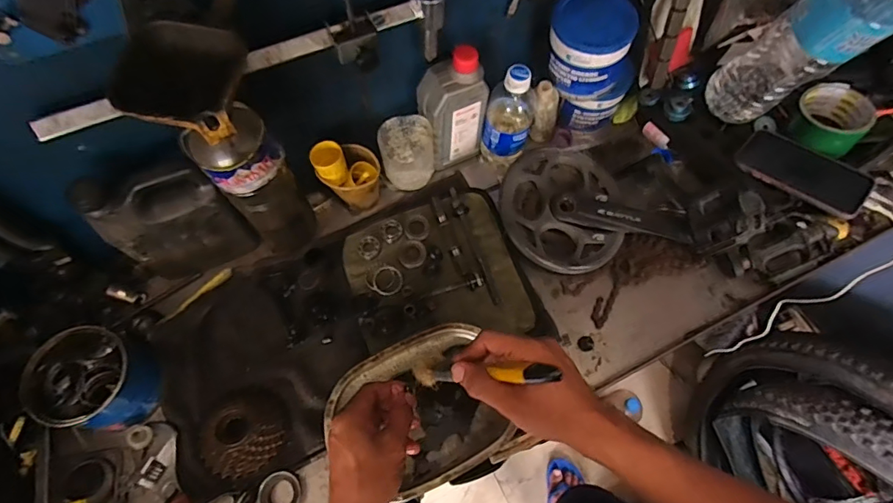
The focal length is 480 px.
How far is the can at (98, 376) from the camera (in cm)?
53.1
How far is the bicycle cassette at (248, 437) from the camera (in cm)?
53.3
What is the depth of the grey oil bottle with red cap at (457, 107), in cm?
63.4
